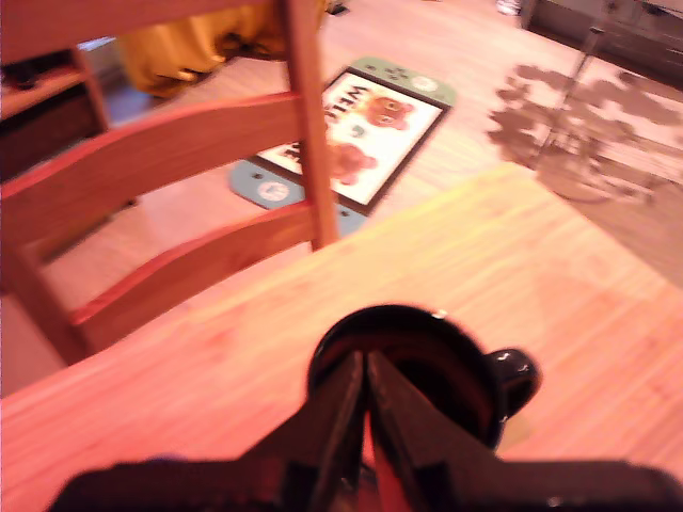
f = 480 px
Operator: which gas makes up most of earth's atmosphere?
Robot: nitrogen
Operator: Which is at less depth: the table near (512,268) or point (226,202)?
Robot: The table near (512,268).
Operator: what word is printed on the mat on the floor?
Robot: WELCOME, partly hidden by the chair
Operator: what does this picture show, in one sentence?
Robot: A gripper is positioned over a black mug on a wooden table, with a wooden chair and a console-shaped mat beyond it.
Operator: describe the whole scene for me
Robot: A black mug sits on a light wooden table, with the dark gripper fingers reaching over it. A reddish-brown wooden chair stands at the table's edge. Behind it, a mat shaped like a handheld game console lies on the floor, with yellow fabric near the top and a leafy-looking shape at the right.
